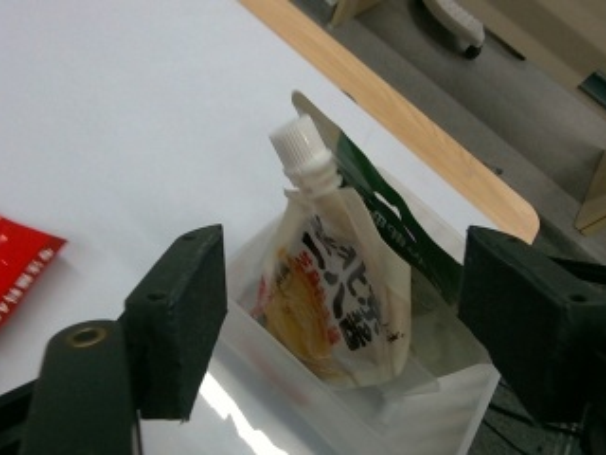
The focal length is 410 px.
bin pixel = 286,399
